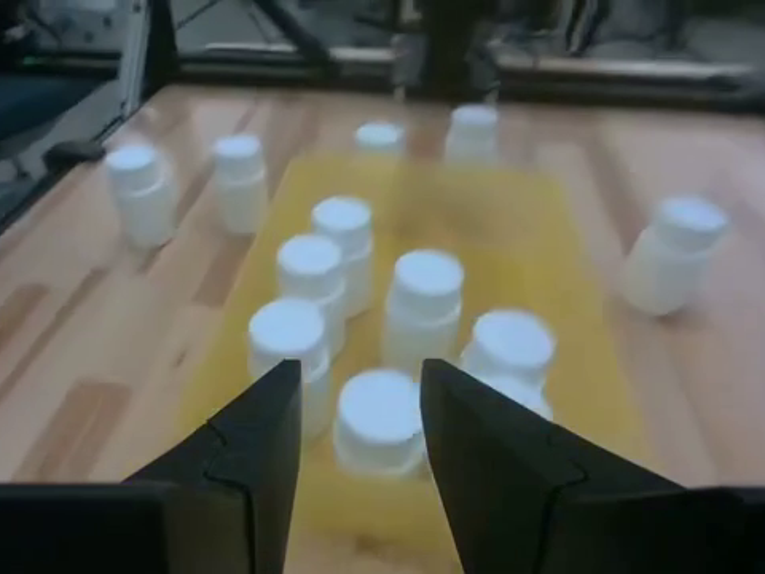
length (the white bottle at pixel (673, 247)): 3.1 inches
